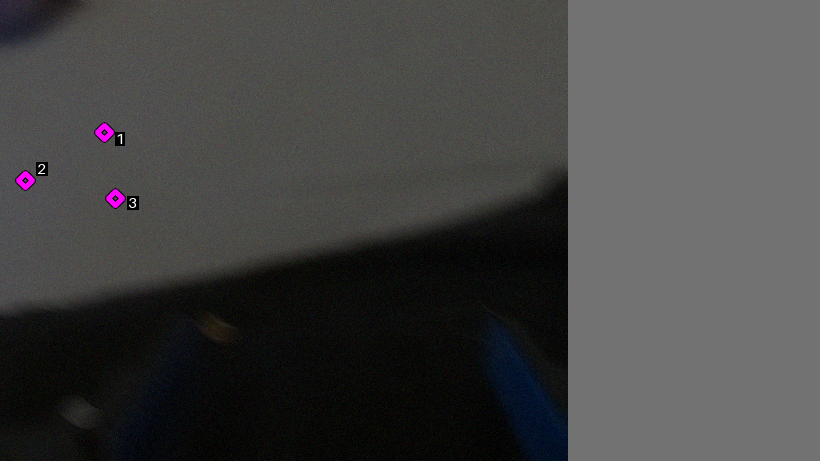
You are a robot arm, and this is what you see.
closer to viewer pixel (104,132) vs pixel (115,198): pixel (115,198)
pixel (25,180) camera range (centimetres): 40
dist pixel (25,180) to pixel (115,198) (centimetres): 14
